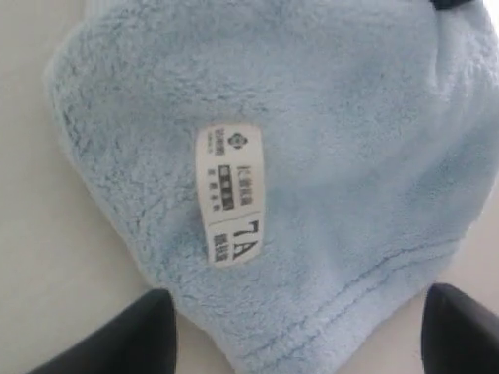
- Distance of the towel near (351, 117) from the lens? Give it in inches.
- 7.1 in
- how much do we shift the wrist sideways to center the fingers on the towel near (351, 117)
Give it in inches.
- right: 0.7 in
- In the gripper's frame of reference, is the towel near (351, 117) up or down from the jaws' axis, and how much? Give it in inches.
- up: 1.7 in
